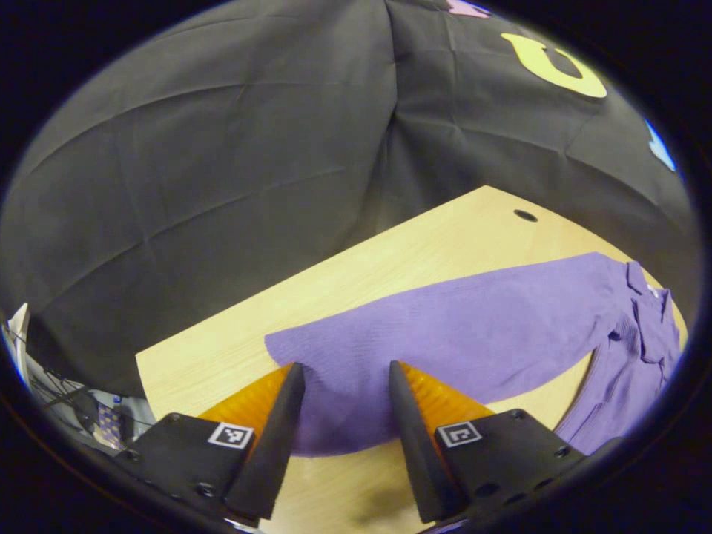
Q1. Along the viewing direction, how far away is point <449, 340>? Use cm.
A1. 17.2 centimetres

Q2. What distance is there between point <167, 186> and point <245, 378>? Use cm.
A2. 59.9 centimetres

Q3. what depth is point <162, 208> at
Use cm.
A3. 44.8 centimetres

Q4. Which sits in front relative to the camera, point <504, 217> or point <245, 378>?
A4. point <245, 378>

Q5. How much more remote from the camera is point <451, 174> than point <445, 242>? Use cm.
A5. 41.3 centimetres

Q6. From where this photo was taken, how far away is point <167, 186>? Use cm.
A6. 43.7 centimetres

